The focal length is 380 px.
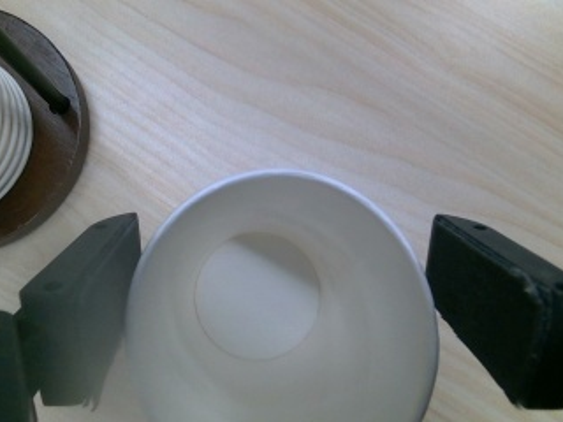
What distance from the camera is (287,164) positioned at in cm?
17.2

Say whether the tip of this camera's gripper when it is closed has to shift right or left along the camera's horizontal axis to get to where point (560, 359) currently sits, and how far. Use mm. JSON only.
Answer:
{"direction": "right", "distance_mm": 49}

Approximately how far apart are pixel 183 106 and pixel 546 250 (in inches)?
6.99

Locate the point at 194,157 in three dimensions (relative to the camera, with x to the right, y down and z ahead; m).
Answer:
(-0.039, -0.024, 0.167)

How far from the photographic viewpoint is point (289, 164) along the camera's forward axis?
172mm

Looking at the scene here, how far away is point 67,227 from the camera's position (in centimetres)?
15.6

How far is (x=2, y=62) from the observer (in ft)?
0.47

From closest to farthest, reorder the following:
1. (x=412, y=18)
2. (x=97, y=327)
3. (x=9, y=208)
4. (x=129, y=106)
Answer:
(x=97, y=327)
(x=9, y=208)
(x=129, y=106)
(x=412, y=18)

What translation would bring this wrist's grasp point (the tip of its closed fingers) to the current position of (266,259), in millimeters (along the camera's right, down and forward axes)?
(-6, 13, 44)

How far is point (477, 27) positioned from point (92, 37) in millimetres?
183

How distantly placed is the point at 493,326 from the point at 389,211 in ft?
0.33

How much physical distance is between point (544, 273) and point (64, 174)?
0.16 meters

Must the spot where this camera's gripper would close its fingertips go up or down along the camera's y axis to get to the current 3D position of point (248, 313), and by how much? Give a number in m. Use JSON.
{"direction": "down", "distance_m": 0.035}

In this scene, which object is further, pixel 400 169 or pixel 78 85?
pixel 400 169

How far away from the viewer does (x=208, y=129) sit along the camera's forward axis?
0.17 metres

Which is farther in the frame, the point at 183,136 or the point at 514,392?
the point at 183,136

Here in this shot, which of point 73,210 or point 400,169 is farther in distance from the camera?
point 400,169

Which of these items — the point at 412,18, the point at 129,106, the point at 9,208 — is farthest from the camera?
the point at 412,18

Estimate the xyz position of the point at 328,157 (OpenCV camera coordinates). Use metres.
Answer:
(0.021, -0.024, 0.175)

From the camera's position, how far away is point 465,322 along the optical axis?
0.289 feet

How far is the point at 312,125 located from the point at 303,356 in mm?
99

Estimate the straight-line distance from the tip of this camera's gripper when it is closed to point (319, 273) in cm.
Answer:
4.7

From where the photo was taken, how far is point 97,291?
70 mm

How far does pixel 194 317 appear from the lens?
14.6 cm

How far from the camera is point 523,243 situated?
0.18 m

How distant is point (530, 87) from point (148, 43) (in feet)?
0.60

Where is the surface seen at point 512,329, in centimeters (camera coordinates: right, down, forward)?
(4.2, 2.2, 7.4)
